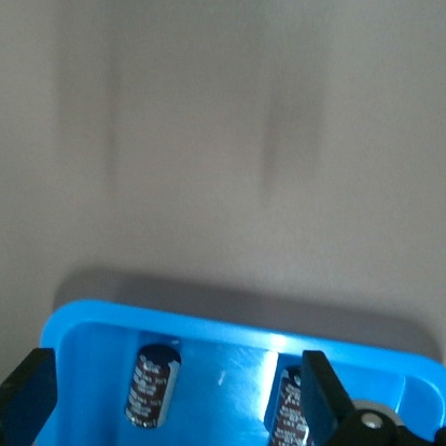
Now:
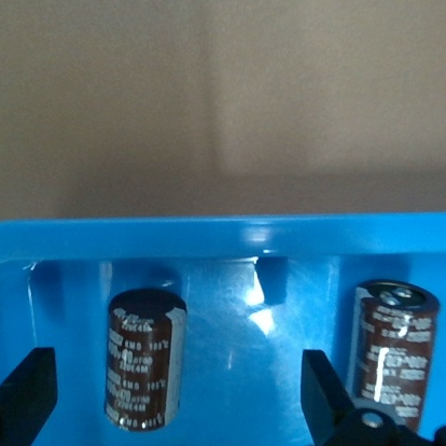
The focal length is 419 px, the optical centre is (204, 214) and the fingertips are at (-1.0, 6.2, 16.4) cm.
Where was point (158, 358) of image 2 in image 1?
[159, 388]
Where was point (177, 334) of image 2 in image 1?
[172, 376]
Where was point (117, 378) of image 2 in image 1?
[135, 394]
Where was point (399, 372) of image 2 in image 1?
[296, 425]
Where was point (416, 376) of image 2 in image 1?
[305, 429]
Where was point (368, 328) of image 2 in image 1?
[282, 395]
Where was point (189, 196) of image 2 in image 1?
[186, 303]
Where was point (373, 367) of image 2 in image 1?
[281, 419]
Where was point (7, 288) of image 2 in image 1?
[81, 332]
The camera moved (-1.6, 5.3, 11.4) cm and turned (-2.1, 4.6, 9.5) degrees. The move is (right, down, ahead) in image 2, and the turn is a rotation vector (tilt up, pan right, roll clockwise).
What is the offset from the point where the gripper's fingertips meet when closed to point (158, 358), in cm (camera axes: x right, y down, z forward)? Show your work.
Same point in image 1: (159, 388)
Lens distortion: small
Corrected for the turn = (159, 388) rotated by (2.1, -4.6, -9.5) degrees = (154, 380)
Parallax in y = 380 - 358 = 22 px
Pixels from centre = 380 - 214 = 166 px
Depth = (focal length * move down - pixels from centre * move ahead) / parallax = (419 * 5.3 - 166 * 11.4) / 22 = (2220.7 - 1892.4) / 22 = 328.3 / 22 = 14.9 cm
Right of the camera = (x - centre x) * depth / focal length = (158 - 204) * 14.9 / 419 = -1.6 cm
Down from the camera = (y - centre y) * depth / focal length = (358 - 214) * 14.9 / 419 = 5.1 cm
Offset = (right, down, depth) - fingertips = (-1.6, 5.1, 14.9) - (-1.0, 6.2, 16.4) = (-0.6, -1.1, -1.5) cm
Between the fingers? maybe
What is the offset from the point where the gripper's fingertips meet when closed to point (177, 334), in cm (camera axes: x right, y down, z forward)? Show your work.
Same point in image 1: (172, 376)
Lens distortion: small
Corrected for the turn = (172, 376) rotated by (2.1, -4.6, -9.5) degrees = (165, 365)
Parallax in y = 365 - 334 = 31 px
Pixels from centre = 365 - 214 = 151 px
Depth = (focal length * move down - pixels from centre * move ahead) / parallax = (419 * 5.3 - 151 * 11.4) / 31 = (2220.7 - 1721.4) / 31 = 499.3 / 31 = 16.1 cm
Right of the camera = (x - centre x) * depth / focal length = (177 - 204) * 16.1 / 419 = -1.0 cm
Down from the camera = (y - centre y) * depth / focal length = (334 - 214) * 16.1 / 419 = 4.6 cm
Offset = (right, down, depth) - fingertips = (-1.0, 4.6, 16.1) - (-1.0, 6.2, 16.4) = (0.0, -1.6, -0.3) cm
Between the fingers? maybe
